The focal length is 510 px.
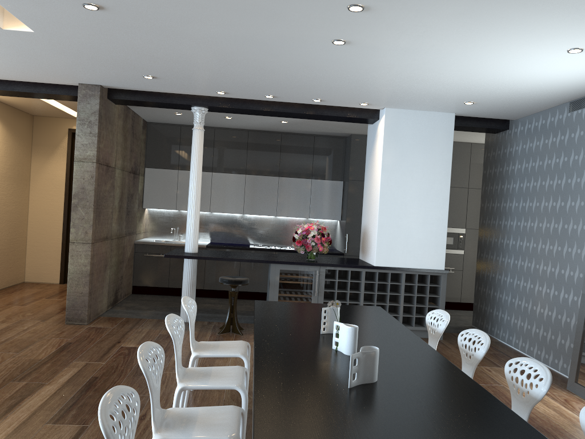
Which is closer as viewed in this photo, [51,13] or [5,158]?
[51,13]

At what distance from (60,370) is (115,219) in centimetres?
308

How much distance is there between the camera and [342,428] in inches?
79.9

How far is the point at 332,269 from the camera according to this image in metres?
6.61

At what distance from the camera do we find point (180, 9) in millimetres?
3684

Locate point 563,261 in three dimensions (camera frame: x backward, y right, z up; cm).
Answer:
(-558, 298, -46)

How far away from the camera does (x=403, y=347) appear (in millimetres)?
3348

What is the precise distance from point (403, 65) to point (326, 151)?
454 centimetres

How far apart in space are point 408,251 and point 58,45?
15.2 ft

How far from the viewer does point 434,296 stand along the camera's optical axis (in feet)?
22.0

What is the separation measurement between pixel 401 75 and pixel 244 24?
71.9 inches

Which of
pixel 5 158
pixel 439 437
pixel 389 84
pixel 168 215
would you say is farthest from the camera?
pixel 168 215

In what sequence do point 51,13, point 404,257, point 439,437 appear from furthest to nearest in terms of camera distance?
1. point 404,257
2. point 51,13
3. point 439,437

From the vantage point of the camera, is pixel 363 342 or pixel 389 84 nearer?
pixel 363 342

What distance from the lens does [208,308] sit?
7.80 m

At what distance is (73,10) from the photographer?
382 cm

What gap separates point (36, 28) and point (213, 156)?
4.85 meters

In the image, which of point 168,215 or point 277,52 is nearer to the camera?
point 277,52

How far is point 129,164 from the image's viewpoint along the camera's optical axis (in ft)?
26.1

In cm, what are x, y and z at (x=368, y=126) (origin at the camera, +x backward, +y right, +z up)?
(-749, 113, 138)

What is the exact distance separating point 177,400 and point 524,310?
4766 millimetres

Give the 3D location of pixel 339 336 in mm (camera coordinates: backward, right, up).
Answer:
(-3173, 295, -735)

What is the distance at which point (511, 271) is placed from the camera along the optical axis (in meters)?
6.70
